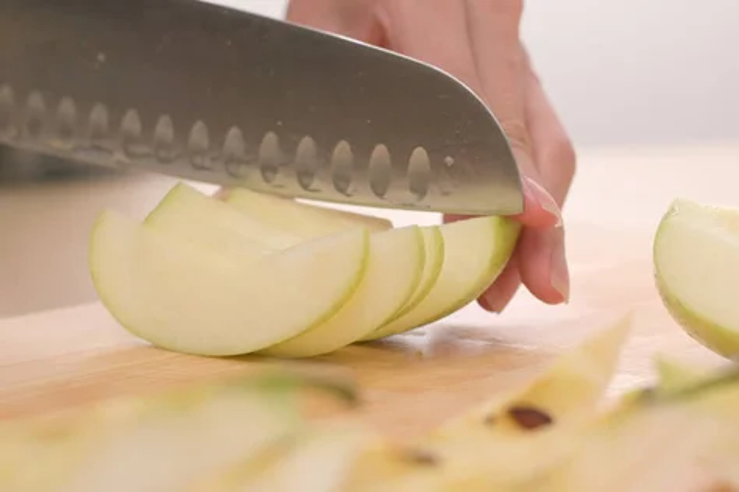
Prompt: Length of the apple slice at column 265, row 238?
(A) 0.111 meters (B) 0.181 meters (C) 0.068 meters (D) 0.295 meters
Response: C

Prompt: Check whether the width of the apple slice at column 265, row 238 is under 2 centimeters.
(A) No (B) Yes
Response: A

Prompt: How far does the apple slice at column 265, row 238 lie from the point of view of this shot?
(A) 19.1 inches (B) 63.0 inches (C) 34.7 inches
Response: A

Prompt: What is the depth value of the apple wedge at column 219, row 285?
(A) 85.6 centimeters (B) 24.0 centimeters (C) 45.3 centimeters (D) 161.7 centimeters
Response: C

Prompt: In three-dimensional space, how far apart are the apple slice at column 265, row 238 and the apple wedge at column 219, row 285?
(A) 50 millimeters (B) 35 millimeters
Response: B

